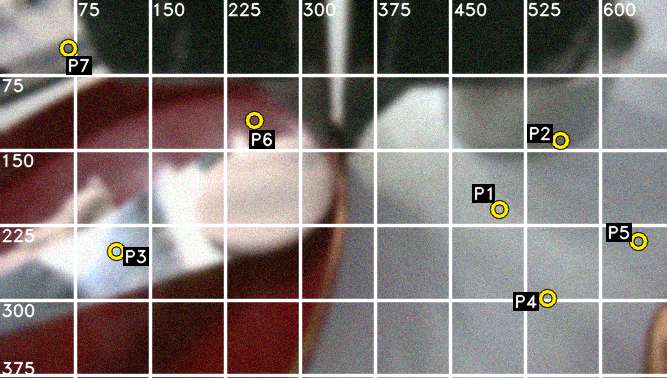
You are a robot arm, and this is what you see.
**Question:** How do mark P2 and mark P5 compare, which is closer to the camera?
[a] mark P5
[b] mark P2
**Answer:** [a]

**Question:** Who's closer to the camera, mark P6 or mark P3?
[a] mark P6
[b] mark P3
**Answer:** [b]

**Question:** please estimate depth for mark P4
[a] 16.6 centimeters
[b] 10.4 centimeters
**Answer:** [b]

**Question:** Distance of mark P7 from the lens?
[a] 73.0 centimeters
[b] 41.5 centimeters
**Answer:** [b]

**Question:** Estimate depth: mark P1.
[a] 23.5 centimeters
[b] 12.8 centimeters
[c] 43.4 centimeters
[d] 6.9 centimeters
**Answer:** [b]

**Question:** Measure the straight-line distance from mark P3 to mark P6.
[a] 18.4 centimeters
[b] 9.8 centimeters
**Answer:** [b]

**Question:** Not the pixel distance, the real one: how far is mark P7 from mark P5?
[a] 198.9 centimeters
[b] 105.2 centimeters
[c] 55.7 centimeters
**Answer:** [c]

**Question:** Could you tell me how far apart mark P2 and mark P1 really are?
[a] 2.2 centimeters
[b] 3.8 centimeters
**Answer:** [b]

